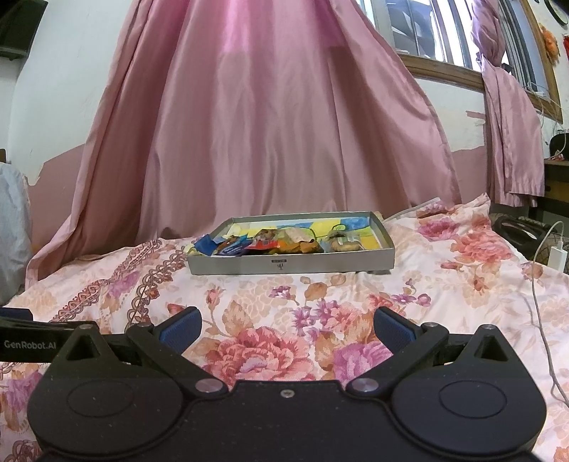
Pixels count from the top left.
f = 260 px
<question>How far apart, point to point, are the pink curtain at pixel x=267, y=124 and the floral bedsheet at pixel x=320, y=302, in inches? Roughly is fine. Just the number.</question>
<answer>20</answer>
<question>How far from the camera would you say the surface at x=303, y=177 is, in inches? Roughly is fine. Just the number.</question>
<answer>28</answer>
<question>Estimate the camera's range to the pink curtain at pixel x=267, y=124. [inches] Roughly is fine. Just the number.</question>
<answer>26</answer>
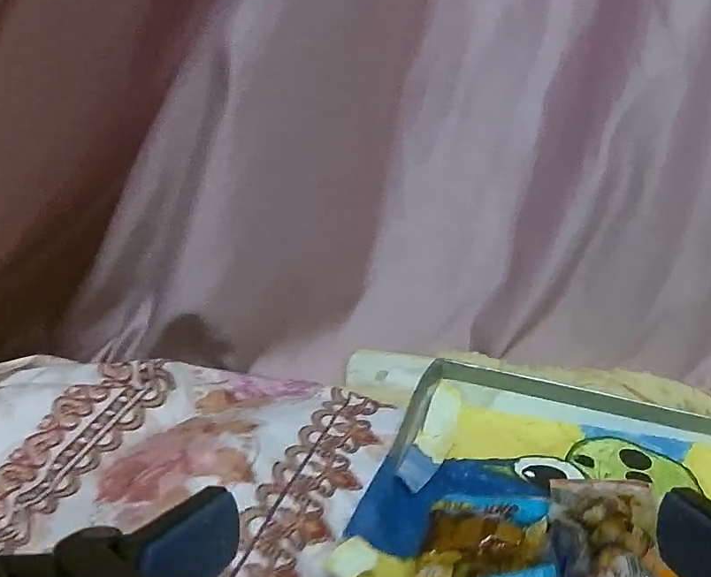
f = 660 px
<question>How far apart, point to point, are the snack packets at pixel x=532, y=562 and the tray at pixel x=621, y=407, in inches? Roughly is fine. Just the number.</question>
<answer>8</answer>
<question>How far from the camera would you say the tray at pixel x=621, y=407 is, in inches? Roughly is fine. Just the number.</question>
<answer>18</answer>
<question>Estimate the camera's range to the surface at x=149, y=464. [inches] Roughly is fine. Just the number.</question>
<answer>14</answer>
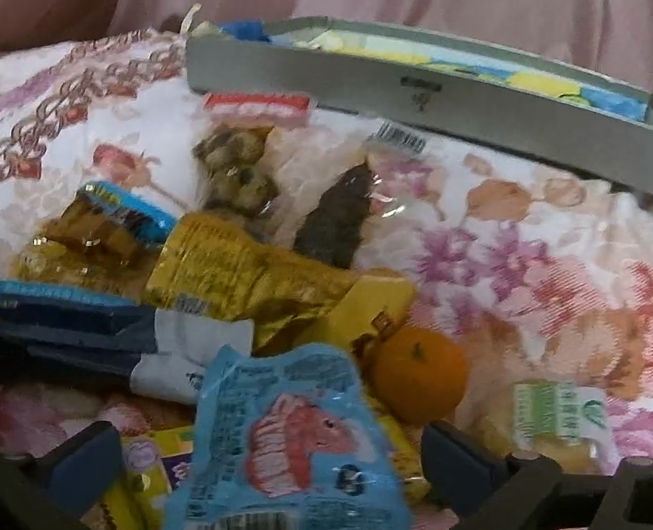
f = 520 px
<question>How far apart, point to point, are the surface at x=574, y=329 and the light-blue snack packet at pixel x=287, y=471, in inches? Roughly is fine. Just the number.</question>
<answer>6</answer>
<question>How far from the camera would you say the light-blue snack packet at pixel x=287, y=471 is, in inches? Roughly is fine. Just the number.</question>
<answer>5</answer>
<question>Estimate the camera's range to the small orange at pixel x=420, y=377. [inches] Roughly is fine. Just the number.</question>
<answer>7</answer>
